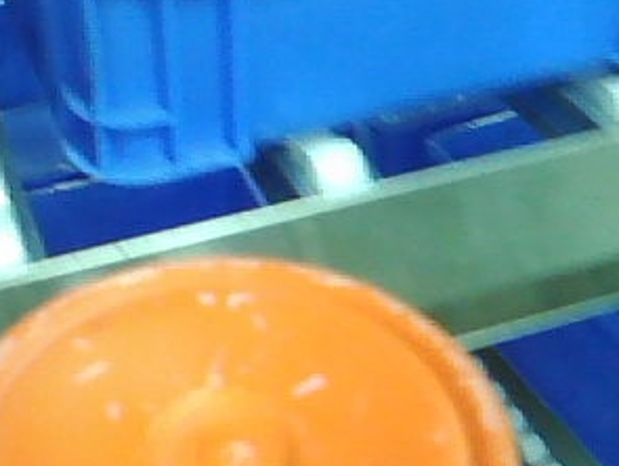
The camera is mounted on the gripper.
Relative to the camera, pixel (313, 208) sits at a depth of 38.9 cm.
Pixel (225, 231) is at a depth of 37.7 cm.
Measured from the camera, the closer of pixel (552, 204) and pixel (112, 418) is pixel (112, 418).
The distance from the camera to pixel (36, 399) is 8.9 cm.
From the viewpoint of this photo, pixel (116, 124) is 41.9 cm away.
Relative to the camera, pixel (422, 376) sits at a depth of 9.3 cm.
